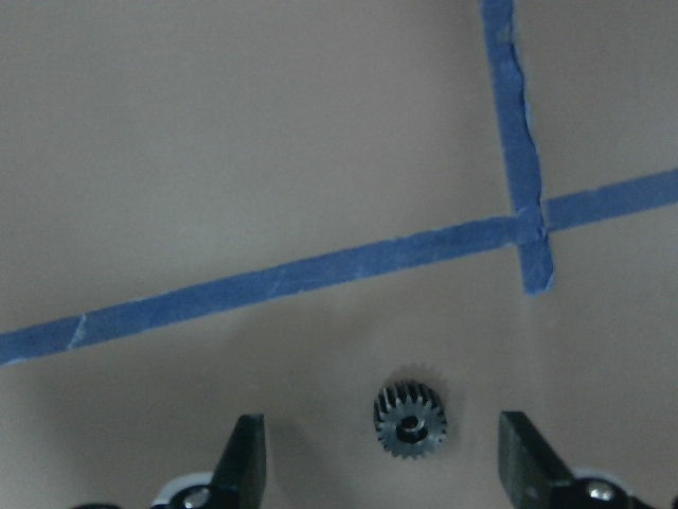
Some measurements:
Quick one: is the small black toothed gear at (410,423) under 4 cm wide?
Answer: Yep.
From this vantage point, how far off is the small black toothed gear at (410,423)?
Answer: 17 cm.
